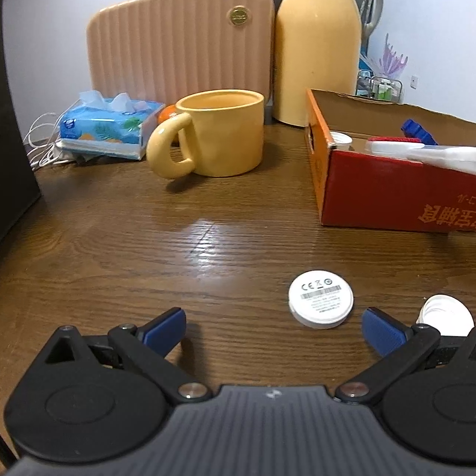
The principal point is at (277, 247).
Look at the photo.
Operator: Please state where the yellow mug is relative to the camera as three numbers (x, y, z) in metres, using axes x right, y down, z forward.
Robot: (-0.053, -0.111, 0.245)
